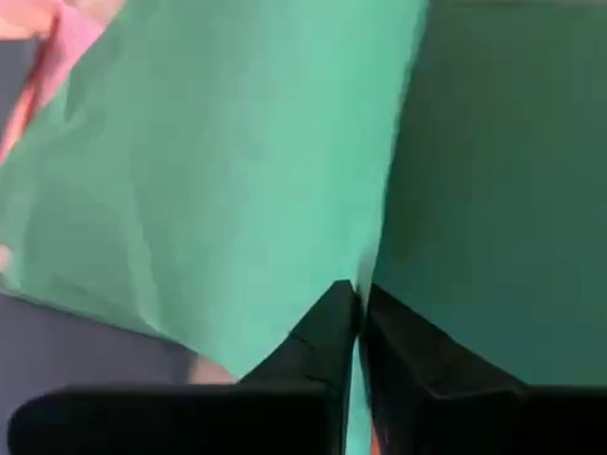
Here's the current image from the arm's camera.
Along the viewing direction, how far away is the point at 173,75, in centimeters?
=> 26.1 centimeters
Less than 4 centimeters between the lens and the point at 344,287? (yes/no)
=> no
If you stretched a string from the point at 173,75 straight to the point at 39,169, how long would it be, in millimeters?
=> 100 millimeters
